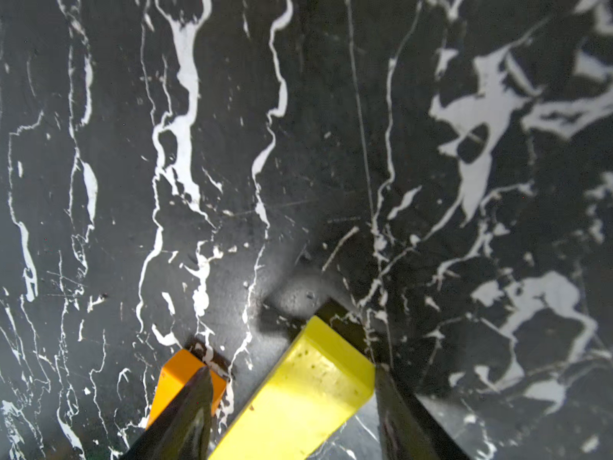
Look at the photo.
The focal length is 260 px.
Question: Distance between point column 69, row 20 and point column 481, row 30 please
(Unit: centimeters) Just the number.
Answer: 15.0

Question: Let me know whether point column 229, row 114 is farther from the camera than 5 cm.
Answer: yes

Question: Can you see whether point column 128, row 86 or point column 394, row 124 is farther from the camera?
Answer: point column 128, row 86

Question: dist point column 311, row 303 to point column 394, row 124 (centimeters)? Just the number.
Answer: 6.4

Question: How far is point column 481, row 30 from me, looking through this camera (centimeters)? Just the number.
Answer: 6.7

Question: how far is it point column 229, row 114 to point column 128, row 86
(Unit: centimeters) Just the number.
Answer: 4.8

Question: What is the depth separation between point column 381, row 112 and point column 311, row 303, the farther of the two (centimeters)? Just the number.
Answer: 2.1

